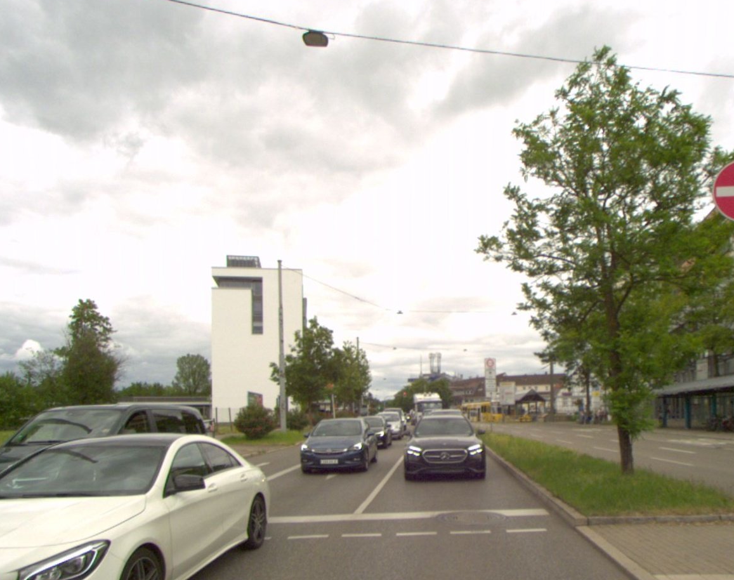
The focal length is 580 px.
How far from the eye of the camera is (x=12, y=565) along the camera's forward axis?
3583 millimetres

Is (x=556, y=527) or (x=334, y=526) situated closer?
(x=556, y=527)

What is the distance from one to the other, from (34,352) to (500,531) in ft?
215

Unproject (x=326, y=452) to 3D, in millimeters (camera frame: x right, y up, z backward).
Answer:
(-1004, -4141, -14511)

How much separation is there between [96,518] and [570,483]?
7.78 meters

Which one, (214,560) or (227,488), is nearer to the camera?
(214,560)

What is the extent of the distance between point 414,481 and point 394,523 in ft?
12.6

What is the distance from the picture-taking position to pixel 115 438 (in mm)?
9222

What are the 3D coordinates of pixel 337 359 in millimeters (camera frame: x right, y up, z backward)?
(-1974, -5169, -42958)

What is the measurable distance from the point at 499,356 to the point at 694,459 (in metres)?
11.6

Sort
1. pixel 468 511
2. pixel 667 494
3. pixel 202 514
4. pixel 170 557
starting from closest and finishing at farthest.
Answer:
pixel 170 557 → pixel 202 514 → pixel 667 494 → pixel 468 511

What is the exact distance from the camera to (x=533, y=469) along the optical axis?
39.4 feet

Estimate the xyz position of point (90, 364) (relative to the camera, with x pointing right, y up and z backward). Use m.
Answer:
(-28.97, -8.37, -65.36)

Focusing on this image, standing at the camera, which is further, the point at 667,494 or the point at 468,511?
the point at 468,511

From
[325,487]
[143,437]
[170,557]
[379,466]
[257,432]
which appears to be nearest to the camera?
[170,557]

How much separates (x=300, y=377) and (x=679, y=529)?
39059 millimetres

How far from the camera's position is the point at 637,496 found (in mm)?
7759

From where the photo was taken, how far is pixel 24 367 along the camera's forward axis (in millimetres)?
63316

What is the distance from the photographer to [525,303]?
12580mm

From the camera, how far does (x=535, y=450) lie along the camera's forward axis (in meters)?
16.4

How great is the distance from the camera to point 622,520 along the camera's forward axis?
267 inches

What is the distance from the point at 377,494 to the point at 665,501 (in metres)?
5.80

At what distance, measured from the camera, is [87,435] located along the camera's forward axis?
10.2m
